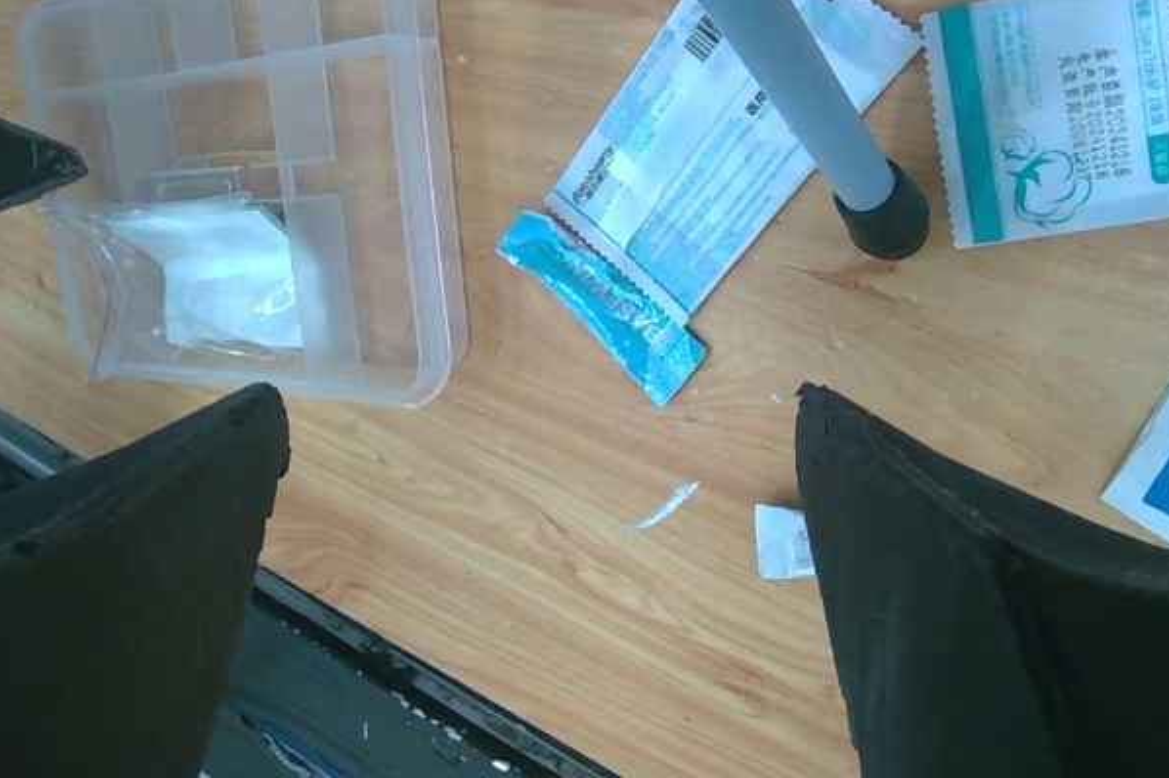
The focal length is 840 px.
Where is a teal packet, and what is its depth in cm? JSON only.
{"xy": [655, 348], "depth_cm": 25.9}
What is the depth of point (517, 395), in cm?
29.2
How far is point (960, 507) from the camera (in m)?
0.09
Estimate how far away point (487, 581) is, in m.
0.32
